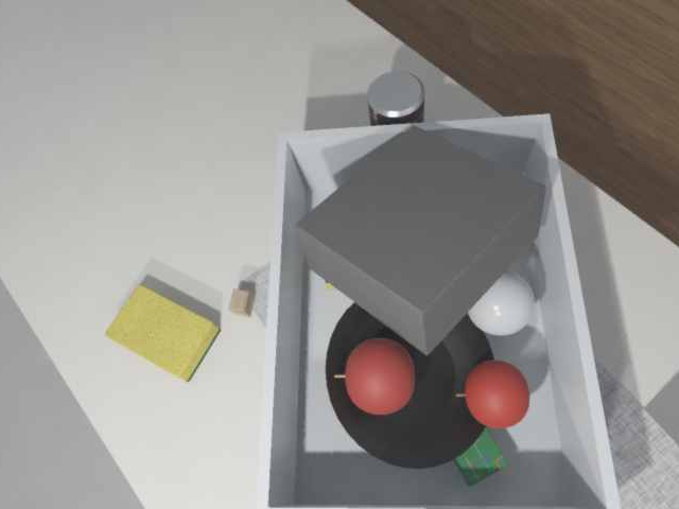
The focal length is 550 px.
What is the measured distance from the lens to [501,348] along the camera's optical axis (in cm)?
61.7

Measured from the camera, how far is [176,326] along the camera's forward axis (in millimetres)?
645

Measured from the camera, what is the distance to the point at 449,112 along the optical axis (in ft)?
2.48

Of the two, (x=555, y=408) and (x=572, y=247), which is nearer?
(x=572, y=247)

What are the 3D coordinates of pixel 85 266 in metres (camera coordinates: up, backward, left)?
(-0.016, -0.731, 0.337)

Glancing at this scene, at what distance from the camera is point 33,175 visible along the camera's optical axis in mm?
802

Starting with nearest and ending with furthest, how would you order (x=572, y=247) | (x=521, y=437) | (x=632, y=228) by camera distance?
1. (x=572, y=247)
2. (x=521, y=437)
3. (x=632, y=228)

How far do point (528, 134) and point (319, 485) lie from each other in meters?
0.45

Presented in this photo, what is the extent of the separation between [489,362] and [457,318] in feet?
0.19

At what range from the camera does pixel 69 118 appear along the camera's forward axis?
0.84m

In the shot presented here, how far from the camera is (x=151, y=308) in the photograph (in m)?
0.66

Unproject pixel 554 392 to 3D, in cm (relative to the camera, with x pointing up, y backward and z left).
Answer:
(-14.8, -58.6, -22.9)

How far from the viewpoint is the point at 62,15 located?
3.055 ft

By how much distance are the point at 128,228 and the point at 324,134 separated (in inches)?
12.31

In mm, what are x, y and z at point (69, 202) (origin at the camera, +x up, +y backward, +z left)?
(74, -776, 380)

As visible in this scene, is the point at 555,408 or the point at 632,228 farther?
the point at 632,228

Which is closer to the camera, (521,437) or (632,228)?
(521,437)

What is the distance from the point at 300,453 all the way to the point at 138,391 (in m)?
0.21

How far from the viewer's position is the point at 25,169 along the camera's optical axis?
2.653 ft

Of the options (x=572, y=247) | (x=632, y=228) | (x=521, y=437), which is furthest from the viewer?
(x=632, y=228)

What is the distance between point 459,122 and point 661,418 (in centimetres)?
101.9

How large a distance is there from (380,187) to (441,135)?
4.98 inches

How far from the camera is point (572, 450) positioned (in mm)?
529
